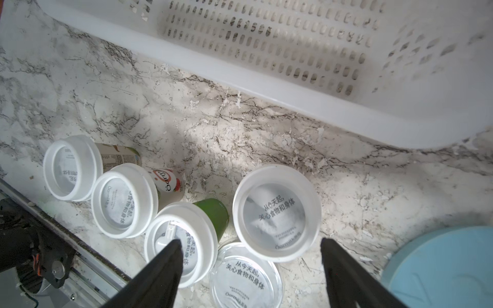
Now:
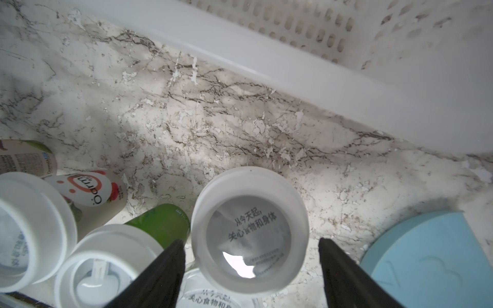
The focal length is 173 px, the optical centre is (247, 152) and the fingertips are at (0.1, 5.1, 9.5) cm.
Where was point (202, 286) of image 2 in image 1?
[238, 255]
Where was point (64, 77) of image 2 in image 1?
[153, 105]
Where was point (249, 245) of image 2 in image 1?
[274, 225]
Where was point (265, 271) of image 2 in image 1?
[285, 244]
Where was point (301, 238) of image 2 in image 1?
[314, 219]
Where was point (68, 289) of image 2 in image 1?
[151, 241]
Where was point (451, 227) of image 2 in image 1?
[486, 243]
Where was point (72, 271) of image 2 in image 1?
[155, 229]
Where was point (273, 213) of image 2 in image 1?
[292, 199]
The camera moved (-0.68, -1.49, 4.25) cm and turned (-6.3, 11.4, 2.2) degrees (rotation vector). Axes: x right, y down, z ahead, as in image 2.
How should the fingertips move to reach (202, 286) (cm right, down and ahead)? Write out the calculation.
Match in image 1: (238, 255)
Lens distortion: small
With the camera's turn undone = (238, 255) rotated by (6.3, -11.4, -2.2) degrees = (208, 234)
Parallax in y = 234 − 286 = -52 px
Pixels from centre = 234 − 152 = 82 px
Depth = (focal length × move down − pixels from centre × move ahead) / parallax = (173 × (-1.49) − 82 × 4.25) / (-52) = (-257.77 − 348.5) / (-52) = -606.27 / (-52) = 11.7 cm
Right of the camera ≈ -3.1 cm
Down from the camera ≈ 8.5 cm
Offset = (right, down, depth) − fingertips = (-3.1, 8.5, 11.7) − (0.1, 5.1, 9.5) = (-3.2, 3.4, 2.2) cm
Between the fingers? no
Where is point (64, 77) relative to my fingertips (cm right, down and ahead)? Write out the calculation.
Match in image 1: (153, 105)
Lens distortion: small
With the camera's turn undone = (153, 105) rotated by (6.3, -11.4, -2.2) degrees = (94, 80)
Parallax in x = 94 − 64 = 30 px
Pixels from centre = 94 − 247 = -153 px
Depth = (focal length × move right − pixels from centre × move ahead) / parallax = (173 × (-0.68) − (-153) × 4.25) / 30 = (-117.64 − (-650.25)) / 30 = 532.61 / 30 = 17.8 cm
Right of the camera ≈ -19.0 cm
Down from the camera ≈ -7.2 cm
Offset = (right, down, depth) − fingertips = (-19.0, -7.2, 17.8) − (0.1, 5.1, 9.5) = (-19.1, -12.3, 8.3) cm
Between the fingers? no
